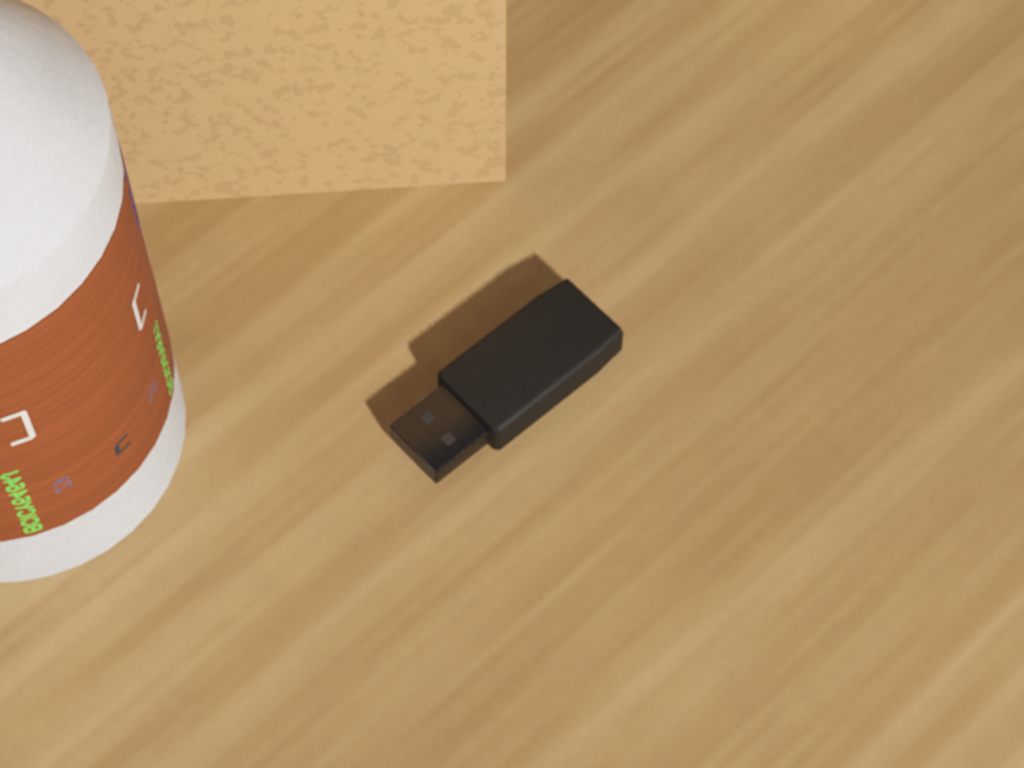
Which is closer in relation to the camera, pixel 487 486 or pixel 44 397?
pixel 44 397

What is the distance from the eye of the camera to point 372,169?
387 millimetres

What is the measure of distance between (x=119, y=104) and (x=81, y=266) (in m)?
0.075

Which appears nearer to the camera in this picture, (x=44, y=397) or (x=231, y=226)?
(x=44, y=397)

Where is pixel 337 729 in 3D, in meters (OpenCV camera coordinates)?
(-0.027, 0.054, 0.342)

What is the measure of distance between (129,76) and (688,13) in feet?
0.369

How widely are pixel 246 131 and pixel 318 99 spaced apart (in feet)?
0.050

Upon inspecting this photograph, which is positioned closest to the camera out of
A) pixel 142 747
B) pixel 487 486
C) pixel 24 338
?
pixel 24 338

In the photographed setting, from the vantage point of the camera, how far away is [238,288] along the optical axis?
0.382 meters

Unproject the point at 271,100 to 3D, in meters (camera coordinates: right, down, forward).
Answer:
(-0.041, -0.048, 0.368)

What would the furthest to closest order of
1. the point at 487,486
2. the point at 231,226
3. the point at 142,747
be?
the point at 231,226 > the point at 487,486 > the point at 142,747

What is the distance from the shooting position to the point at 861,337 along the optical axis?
378 mm

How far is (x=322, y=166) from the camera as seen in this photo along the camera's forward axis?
38.5cm

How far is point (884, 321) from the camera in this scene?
1.244ft

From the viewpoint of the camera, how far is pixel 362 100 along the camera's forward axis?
14.55 inches

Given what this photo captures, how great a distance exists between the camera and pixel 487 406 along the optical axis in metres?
0.361

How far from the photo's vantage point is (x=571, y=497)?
1.188 feet

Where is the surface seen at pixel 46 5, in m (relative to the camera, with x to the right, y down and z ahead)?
(-0.073, -0.060, 0.342)

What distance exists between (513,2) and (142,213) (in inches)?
3.25

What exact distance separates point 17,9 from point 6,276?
0.128 ft

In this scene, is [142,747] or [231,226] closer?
[142,747]

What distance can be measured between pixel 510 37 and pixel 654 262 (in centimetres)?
5.7

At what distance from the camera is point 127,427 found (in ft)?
1.101
